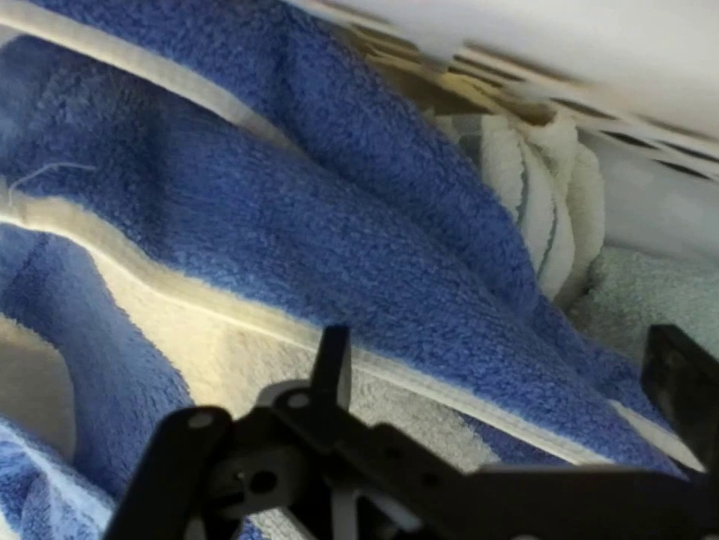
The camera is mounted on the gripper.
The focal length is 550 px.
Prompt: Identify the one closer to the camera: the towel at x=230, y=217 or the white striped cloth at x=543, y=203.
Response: Between the towel at x=230, y=217 and the white striped cloth at x=543, y=203, the one closer to the camera is the towel.

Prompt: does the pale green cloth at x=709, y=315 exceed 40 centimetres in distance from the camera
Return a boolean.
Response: False

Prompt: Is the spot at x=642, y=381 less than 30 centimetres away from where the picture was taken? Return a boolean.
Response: True

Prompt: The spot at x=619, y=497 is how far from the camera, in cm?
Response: The spot at x=619, y=497 sits 8.6 centimetres from the camera.

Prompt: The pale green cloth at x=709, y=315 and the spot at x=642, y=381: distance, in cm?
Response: The actual distance between the pale green cloth at x=709, y=315 and the spot at x=642, y=381 is close to 13.1 centimetres.

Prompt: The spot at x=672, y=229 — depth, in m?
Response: Relative to the camera, the spot at x=672, y=229 sits at a depth of 0.262 metres.

